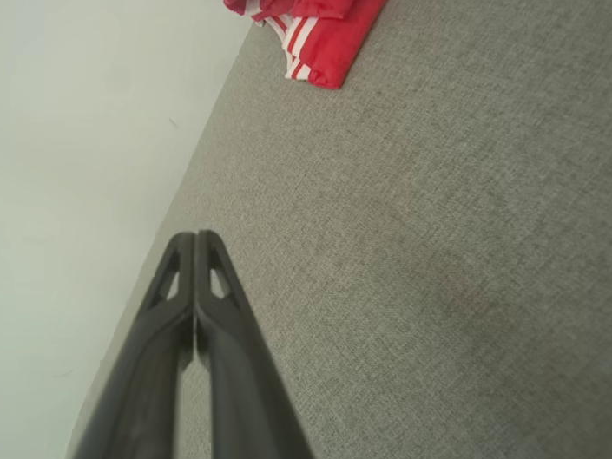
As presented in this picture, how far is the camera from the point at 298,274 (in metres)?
0.204

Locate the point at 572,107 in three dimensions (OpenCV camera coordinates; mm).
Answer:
(72, -34, 131)

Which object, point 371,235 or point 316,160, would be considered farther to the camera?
point 316,160

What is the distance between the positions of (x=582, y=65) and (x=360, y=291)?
0.323 ft

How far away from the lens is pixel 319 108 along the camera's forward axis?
21.6 cm

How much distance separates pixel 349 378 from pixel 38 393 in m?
0.818

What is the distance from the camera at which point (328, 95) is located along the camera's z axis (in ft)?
0.700

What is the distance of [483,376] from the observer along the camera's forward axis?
0.138 m

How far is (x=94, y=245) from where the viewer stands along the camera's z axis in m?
0.604

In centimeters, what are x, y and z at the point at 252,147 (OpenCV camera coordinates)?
(-3.2, -5.1, 26.4)

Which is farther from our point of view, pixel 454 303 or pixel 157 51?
pixel 157 51

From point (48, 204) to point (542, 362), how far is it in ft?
1.930

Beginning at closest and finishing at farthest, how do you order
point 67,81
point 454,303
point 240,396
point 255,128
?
point 240,396
point 454,303
point 255,128
point 67,81

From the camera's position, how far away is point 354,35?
19.8cm

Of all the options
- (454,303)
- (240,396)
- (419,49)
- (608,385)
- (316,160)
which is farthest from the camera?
(316,160)

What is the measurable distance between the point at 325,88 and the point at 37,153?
449 mm

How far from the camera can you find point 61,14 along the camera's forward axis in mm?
416

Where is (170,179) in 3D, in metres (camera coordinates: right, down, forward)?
(-0.188, -0.071, 0.582)

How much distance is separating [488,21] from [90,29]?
44.0cm

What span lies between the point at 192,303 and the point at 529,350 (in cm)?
9.5

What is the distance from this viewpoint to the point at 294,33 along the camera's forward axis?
0.217m

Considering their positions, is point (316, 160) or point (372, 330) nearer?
point (372, 330)

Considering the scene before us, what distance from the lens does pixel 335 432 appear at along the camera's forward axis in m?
0.174
